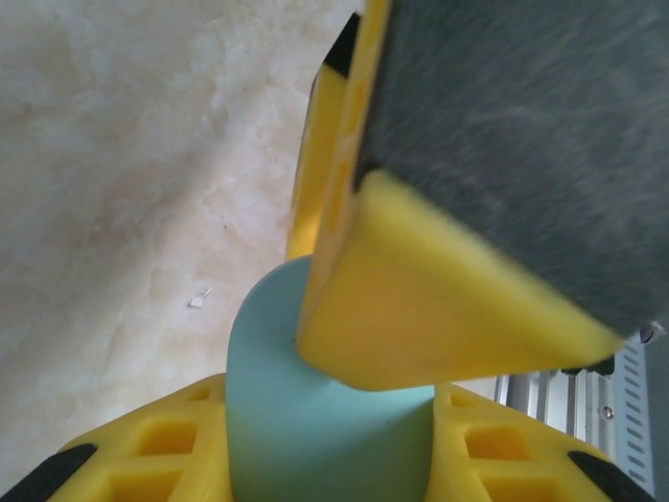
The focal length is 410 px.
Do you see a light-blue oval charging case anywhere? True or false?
true
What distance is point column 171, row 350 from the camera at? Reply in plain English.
Around 22.4 centimeters.
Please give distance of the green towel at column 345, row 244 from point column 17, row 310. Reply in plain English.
I don't see a green towel.
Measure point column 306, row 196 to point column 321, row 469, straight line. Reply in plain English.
About 6.7 centimeters apart.
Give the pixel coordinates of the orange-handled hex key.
I can't answer that: there isn't an orange-handled hex key in the photo.
